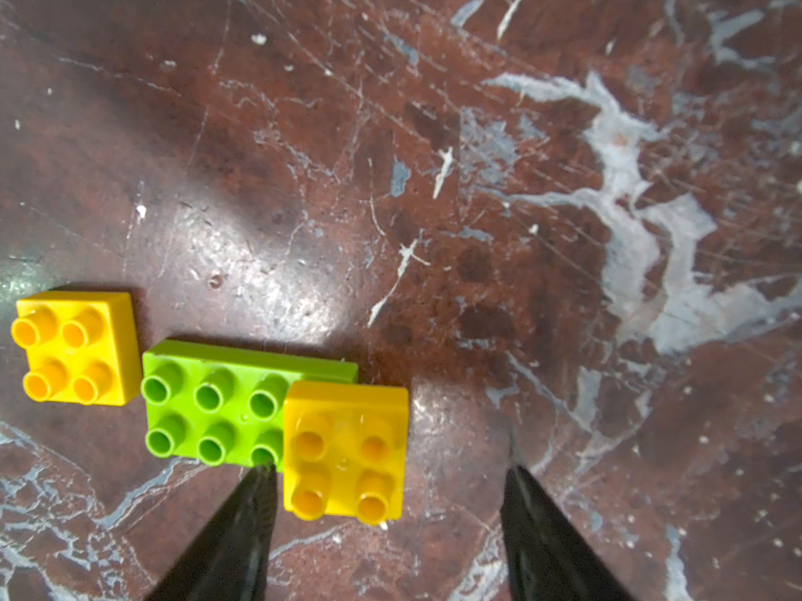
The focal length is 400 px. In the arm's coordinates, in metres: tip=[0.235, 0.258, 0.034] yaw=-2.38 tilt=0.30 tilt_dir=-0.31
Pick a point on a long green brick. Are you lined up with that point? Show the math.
Long green brick: at (220, 408)
Going straight down, the gripper lands at: (392, 464)
Offset right in the image: about -0.050 m
Offset up in the image: about 0.004 m
Image right, in the arm's axes = (cos(yaw), sin(yaw)) = (cos(-2.38), sin(-2.38)) = (-0.724, -0.690)
Image up, in the arm's axes = (-sin(yaw), cos(yaw)) = (0.690, -0.724)
Move = offset right * image right + offset up * image up = -0.050 * (-0.724, -0.690) + 0.004 * (0.690, -0.724) = (0.039, 0.032) m
New position = tip + move = (0.235, 0.258) + (0.039, 0.032) = (0.274, 0.290) m
Distance to move = sqrt(0.039^2 + 0.032^2) = 0.050 m
Lined up (within 0.02 m)? 0.050 >= 0.02, so no
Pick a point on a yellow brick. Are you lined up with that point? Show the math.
Yellow brick: at (344, 452)
Going straight down, the gripper lands at: (392, 464)
Offset right in the image: about -0.012 m
Offset up in the image: about 0.002 m
Image right, in the arm's axes = (cos(yaw), sin(yaw)) = (cos(-2.38), sin(-2.38)) = (-0.724, -0.690)
Image up, in the arm's axes = (-sin(yaw), cos(yaw)) = (0.690, -0.724)
Move = offset right * image right + offset up * image up = -0.012 * (-0.724, -0.690) + 0.002 * (0.690, -0.724) = (0.010, 0.007) m
New position = tip + move = (0.235, 0.258) + (0.010, 0.007) = (0.245, 0.265) m
Distance to move = sqrt(0.010^2 + 0.007^2) = 0.012 m
Lined up (within 0.02 m)? 0.012 < 0.02, so yes
